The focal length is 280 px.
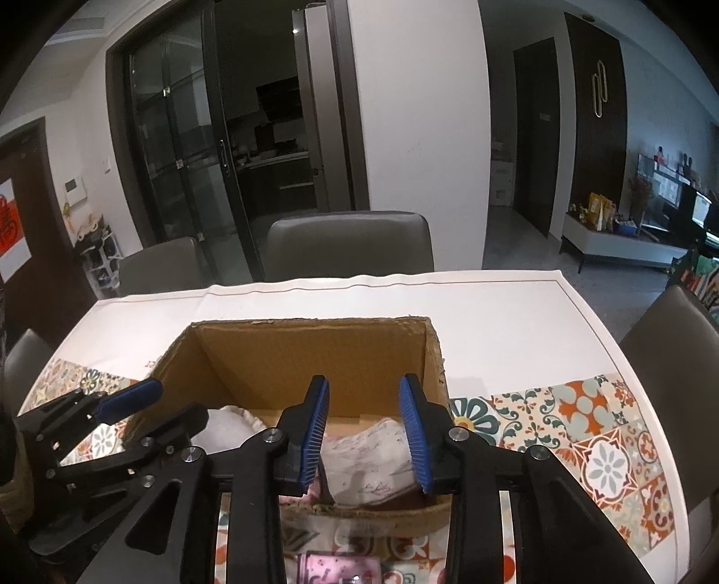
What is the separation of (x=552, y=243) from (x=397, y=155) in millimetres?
1936

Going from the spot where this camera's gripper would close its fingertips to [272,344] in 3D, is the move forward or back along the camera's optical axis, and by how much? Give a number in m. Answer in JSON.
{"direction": "forward", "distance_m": 0.105}

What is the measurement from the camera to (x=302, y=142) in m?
2.911

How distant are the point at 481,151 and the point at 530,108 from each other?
82.95 inches

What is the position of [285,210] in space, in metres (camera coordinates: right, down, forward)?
(-0.945, -1.203, 3.126)

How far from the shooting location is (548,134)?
5.877 ft

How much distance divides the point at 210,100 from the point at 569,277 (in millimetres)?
2597

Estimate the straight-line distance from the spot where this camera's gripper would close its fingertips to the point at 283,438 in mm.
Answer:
60

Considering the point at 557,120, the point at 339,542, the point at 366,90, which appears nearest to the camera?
the point at 339,542

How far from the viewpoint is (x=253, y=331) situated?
8.97 inches

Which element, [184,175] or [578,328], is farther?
[184,175]

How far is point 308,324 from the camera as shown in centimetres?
22.1

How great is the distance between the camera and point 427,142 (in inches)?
40.58

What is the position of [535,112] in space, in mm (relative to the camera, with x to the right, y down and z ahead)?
(1765, -2027, 1880)

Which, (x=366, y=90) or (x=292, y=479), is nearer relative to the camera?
(x=292, y=479)

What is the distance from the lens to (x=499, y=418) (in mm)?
278

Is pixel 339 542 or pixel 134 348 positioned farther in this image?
pixel 134 348

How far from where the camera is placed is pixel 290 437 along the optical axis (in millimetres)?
79

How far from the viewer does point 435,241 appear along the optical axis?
133.3 centimetres

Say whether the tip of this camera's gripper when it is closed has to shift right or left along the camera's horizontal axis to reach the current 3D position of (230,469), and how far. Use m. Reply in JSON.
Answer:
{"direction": "left", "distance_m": 0.040}

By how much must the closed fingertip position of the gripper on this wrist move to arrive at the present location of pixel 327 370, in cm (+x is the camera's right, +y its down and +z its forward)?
(-3.4, 1.9, 11.9)

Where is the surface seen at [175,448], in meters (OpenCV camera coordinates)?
(-0.090, 0.066, 0.098)

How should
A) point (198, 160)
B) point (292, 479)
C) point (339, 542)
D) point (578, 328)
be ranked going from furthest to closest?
point (198, 160), point (578, 328), point (339, 542), point (292, 479)

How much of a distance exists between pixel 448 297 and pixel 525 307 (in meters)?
0.142

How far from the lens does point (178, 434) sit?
10.2 cm

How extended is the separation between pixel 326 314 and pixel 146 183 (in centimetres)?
174.4

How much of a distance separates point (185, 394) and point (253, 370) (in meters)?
0.075
